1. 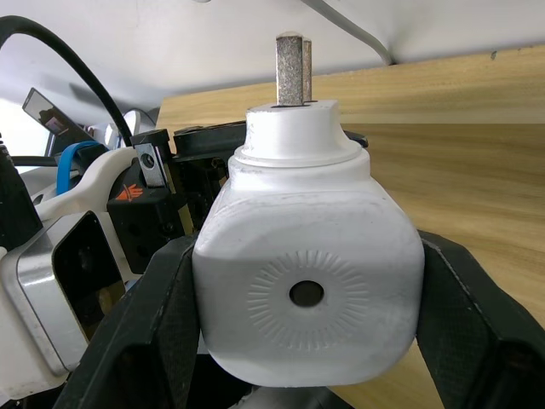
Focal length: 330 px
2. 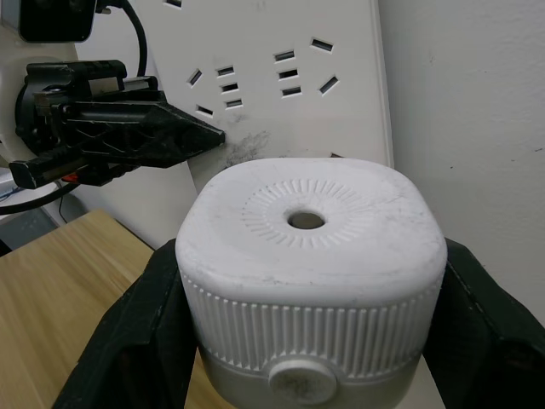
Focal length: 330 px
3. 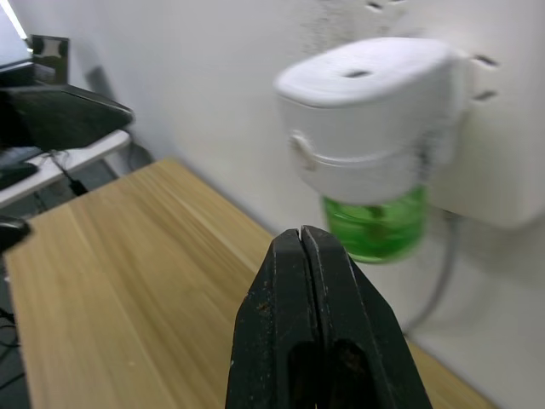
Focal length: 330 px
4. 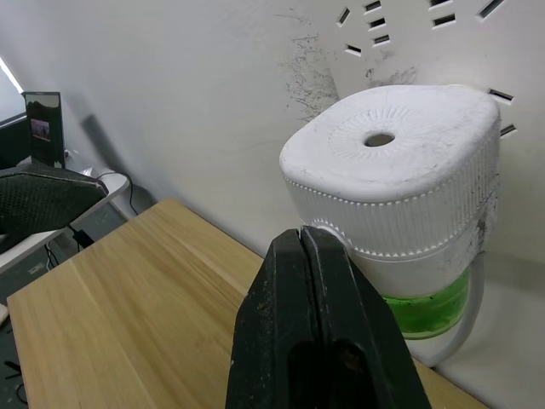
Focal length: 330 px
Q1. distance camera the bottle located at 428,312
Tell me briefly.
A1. 3.8 in from the camera.

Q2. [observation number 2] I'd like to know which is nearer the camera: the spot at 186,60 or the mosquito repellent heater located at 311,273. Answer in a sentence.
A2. The mosquito repellent heater located at 311,273 is nearer the lens.

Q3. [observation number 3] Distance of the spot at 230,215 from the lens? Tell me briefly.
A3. Approximately 18.7 in.

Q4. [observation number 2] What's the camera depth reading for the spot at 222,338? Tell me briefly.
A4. Around 2.5 in.

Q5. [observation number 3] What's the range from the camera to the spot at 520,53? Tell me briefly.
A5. 4.2 in, roughly.

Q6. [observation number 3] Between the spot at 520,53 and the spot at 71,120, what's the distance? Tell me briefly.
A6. Around 6.7 in.

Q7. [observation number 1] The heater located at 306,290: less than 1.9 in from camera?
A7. No

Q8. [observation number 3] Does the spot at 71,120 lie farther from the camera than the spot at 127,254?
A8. No

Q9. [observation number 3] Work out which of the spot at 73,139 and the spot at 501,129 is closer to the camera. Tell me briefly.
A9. The spot at 501,129, I think.

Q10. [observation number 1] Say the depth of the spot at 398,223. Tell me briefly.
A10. 3.0 in, roughly.

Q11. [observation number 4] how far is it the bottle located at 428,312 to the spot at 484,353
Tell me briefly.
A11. Just about 7.2 in.

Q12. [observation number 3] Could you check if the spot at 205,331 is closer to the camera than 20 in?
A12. Yes

